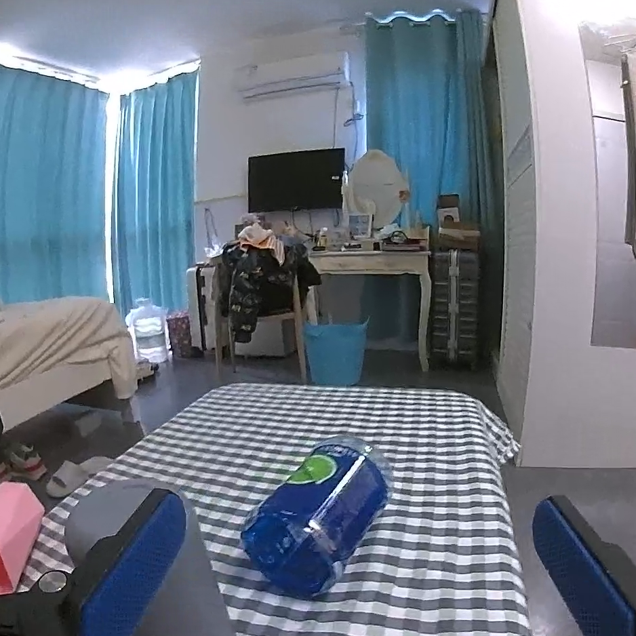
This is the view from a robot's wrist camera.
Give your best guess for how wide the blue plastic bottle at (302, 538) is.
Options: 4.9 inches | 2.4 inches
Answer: 2.4 inches
